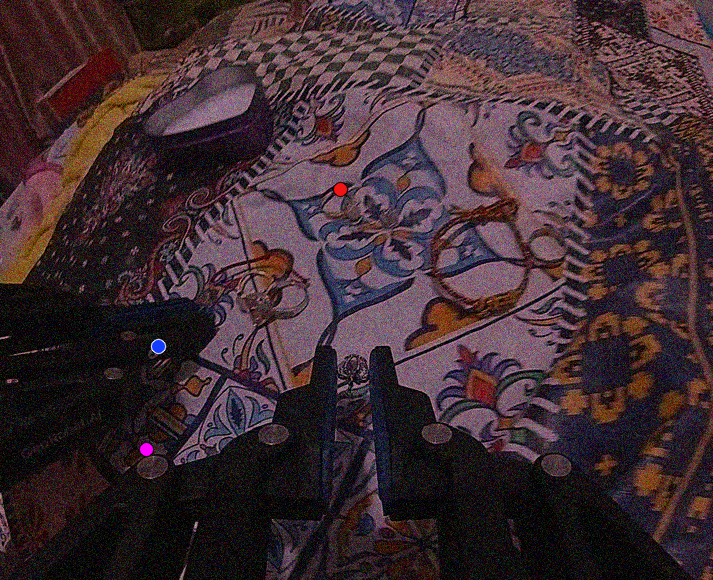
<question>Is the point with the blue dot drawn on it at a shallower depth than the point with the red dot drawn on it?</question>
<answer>yes</answer>
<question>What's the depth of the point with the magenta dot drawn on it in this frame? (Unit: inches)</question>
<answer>I'd estimate 5.3 inches.</answer>
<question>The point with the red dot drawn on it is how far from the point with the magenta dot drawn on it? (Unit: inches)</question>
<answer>Around 6.7 inches.</answer>
